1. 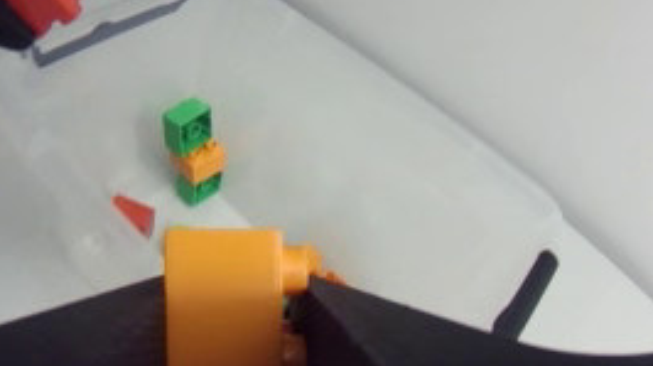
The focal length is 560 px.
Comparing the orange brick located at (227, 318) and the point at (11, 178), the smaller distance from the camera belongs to the orange brick located at (227, 318).
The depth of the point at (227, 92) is 0.397 meters.
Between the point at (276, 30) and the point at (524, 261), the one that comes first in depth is the point at (524, 261).
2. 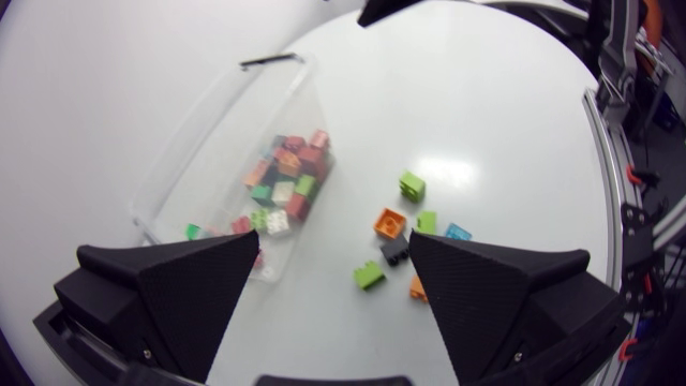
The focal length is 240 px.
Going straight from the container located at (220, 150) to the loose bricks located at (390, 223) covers 0.278 meters.
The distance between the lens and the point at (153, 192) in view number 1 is 0.441 meters.
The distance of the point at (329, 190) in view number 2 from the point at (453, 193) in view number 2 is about 0.186 meters.
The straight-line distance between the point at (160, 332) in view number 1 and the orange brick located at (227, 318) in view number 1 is 0.012 meters.
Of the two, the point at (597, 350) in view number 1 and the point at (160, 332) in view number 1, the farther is the point at (597, 350) in view number 1.
